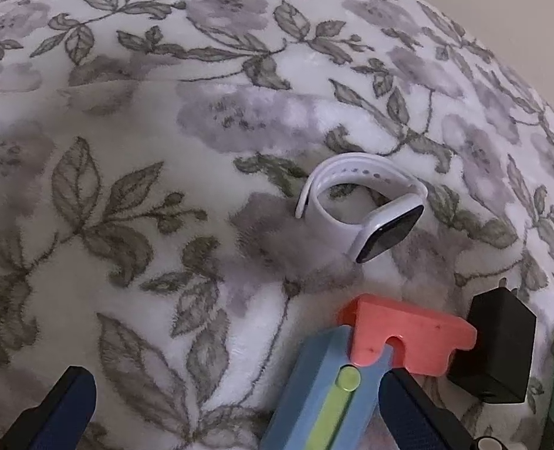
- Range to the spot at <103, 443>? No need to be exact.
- Approximately 0.11 m.
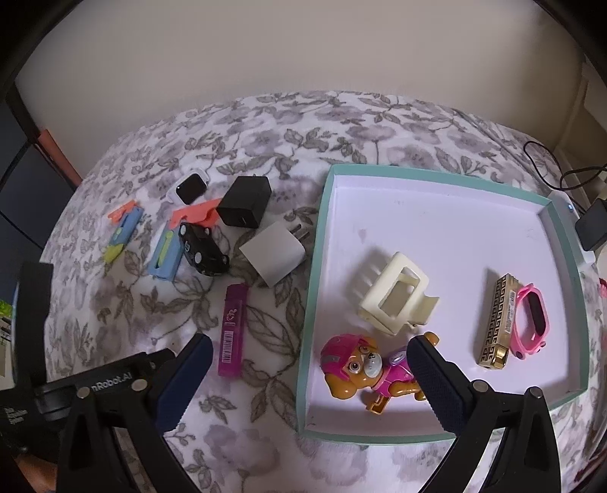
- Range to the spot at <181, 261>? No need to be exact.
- Approximately 0.23 m.
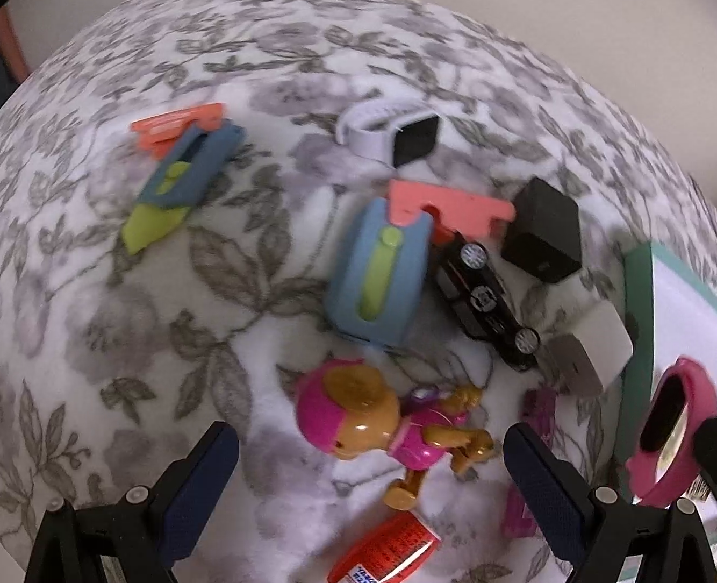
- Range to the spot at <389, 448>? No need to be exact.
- Approximately 0.11 m.
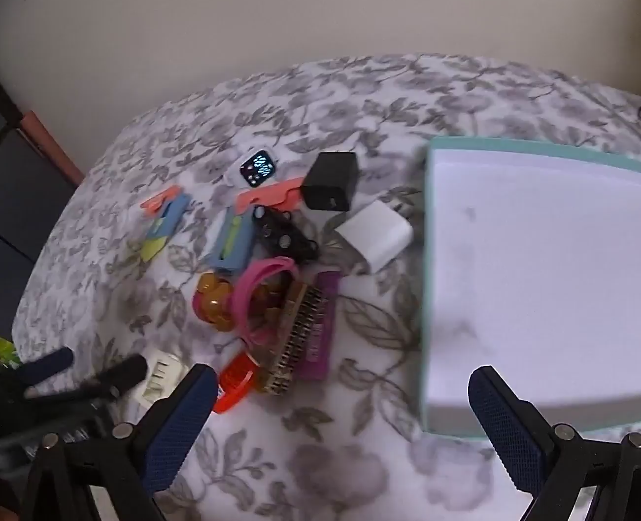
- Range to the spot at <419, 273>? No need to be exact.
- Approximately 0.21 m.
